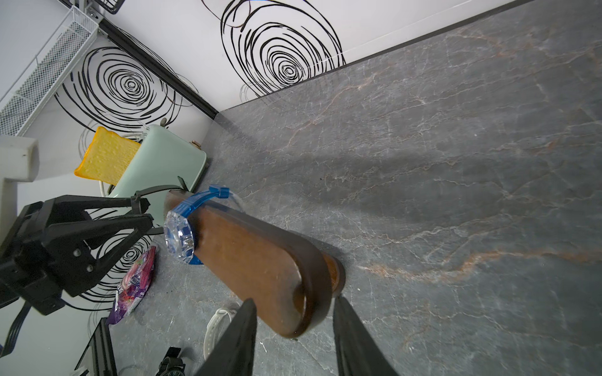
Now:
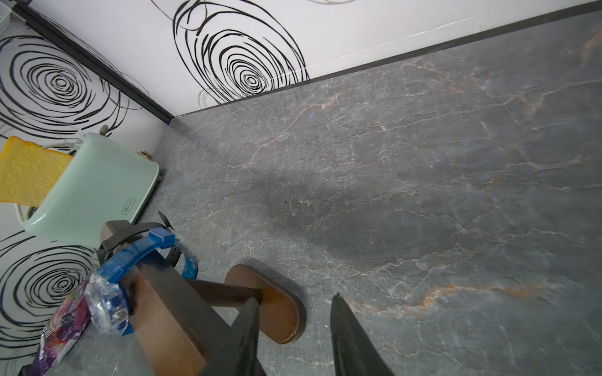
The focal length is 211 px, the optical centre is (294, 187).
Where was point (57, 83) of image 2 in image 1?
[129, 85]
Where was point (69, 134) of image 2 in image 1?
[136, 128]
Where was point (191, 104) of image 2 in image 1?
[233, 98]
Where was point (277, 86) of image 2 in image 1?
[314, 73]
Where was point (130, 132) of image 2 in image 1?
[183, 126]
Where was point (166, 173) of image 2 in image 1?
[212, 160]
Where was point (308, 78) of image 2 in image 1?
[344, 63]
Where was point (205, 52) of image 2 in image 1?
[248, 47]
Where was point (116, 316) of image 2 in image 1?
[185, 243]
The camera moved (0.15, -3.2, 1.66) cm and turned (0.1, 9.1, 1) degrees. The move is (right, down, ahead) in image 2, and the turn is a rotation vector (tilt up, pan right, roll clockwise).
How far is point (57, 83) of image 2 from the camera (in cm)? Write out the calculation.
Match in image 1: (129, 85)
Lens distortion: small, but non-square pixels can throw off triangulation
Depth by eye ≈ 55.1 cm
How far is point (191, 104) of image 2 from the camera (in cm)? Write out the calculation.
Match in image 1: (233, 98)
Lens distortion: small, but non-square pixels can throw off triangulation
Depth by eye ≈ 65.9 cm
